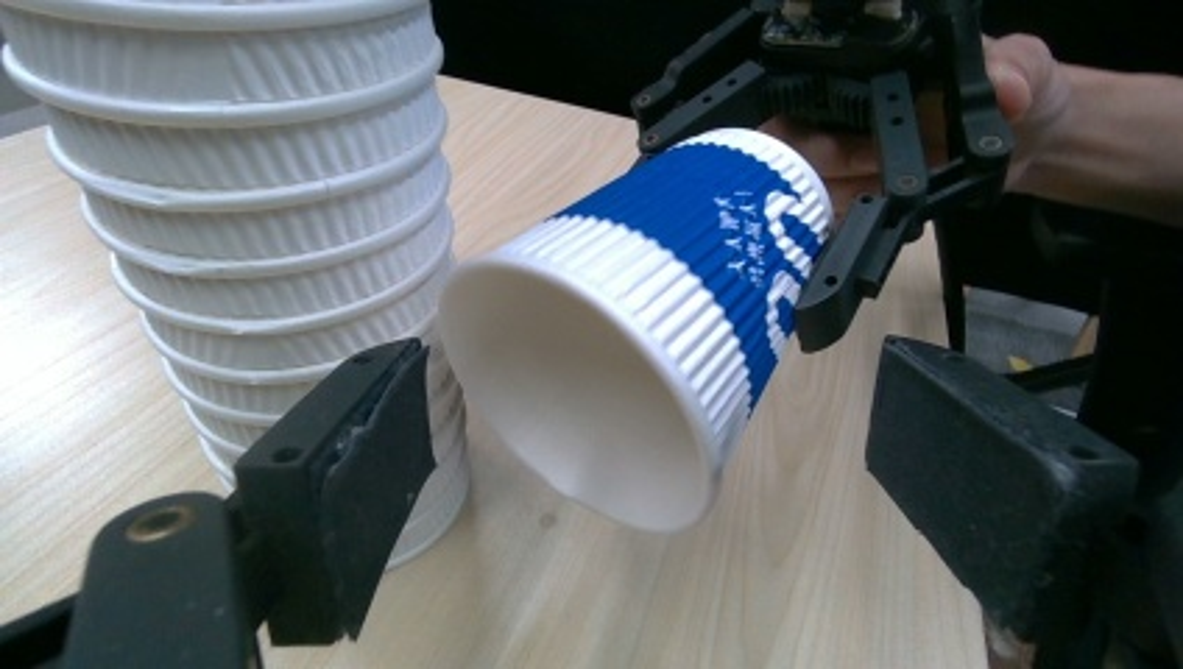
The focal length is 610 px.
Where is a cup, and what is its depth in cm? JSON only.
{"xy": [618, 319], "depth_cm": 11.0}
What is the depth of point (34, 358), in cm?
25.4
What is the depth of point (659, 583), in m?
0.205
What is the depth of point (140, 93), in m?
0.099
